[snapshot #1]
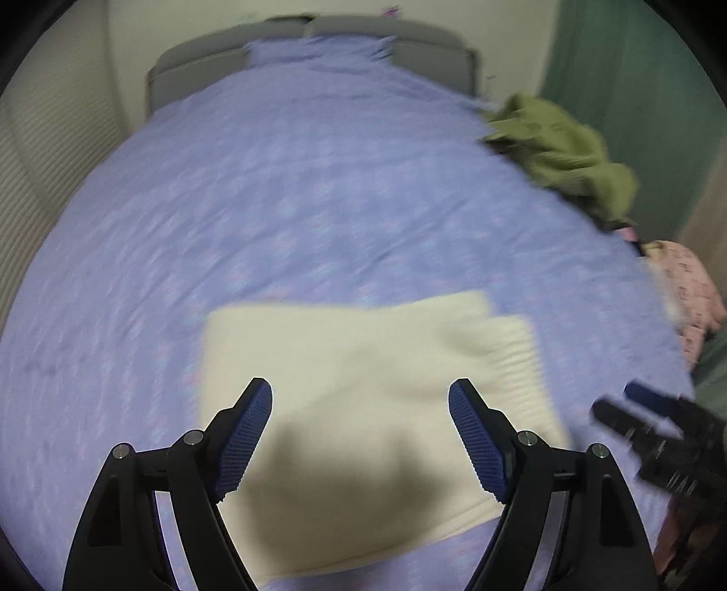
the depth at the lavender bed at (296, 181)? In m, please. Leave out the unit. 0.431
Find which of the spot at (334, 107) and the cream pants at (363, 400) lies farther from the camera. spot at (334, 107)
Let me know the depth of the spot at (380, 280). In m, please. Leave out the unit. 0.332
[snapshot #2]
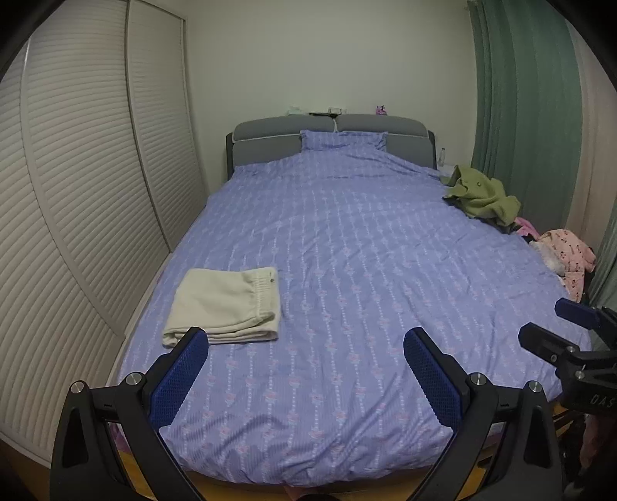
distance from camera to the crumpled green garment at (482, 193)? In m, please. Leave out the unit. 1.018
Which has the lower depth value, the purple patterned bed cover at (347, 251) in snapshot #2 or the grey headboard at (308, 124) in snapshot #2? purple patterned bed cover
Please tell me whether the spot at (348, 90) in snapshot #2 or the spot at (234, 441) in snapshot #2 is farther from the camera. spot at (348, 90) in snapshot #2
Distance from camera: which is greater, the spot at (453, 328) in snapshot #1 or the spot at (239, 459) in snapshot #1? spot at (453, 328) in snapshot #1
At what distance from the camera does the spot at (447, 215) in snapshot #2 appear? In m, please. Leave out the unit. 1.025
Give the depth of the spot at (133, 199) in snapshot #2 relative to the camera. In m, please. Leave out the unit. 1.210
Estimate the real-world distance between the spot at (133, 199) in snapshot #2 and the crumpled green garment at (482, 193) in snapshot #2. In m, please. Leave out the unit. 2.129
